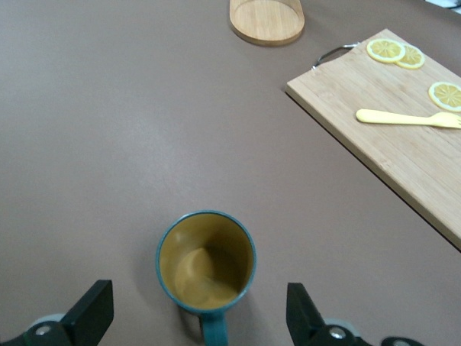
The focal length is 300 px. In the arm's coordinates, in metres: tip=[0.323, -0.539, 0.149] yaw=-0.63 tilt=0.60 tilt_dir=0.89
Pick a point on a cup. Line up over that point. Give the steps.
Cup: at (205, 256)
Where the gripper would land: (203, 312)
Gap right in the image ≈ -0.001 m
Gap up in the image ≈ 0.069 m
Image right, in the arm's axes = (cos(yaw), sin(yaw)) = (cos(-0.63), sin(-0.63)) = (0.808, -0.589)
Image up, in the arm's axes = (-sin(yaw), cos(yaw)) = (0.589, 0.808)
Move = gap right × image right + gap up × image up = -0.001 × (0.808, -0.589) + 0.069 × (0.589, 0.808) = (0.040, 0.056) m
New position = tip + move = (0.323, -0.539) + (0.040, 0.056) = (0.363, -0.483) m
Distance to move = √(0.040² + 0.056²) = 0.069 m
Lined up already (within 0.02 m)? 0.069 ≥ 0.02, so no
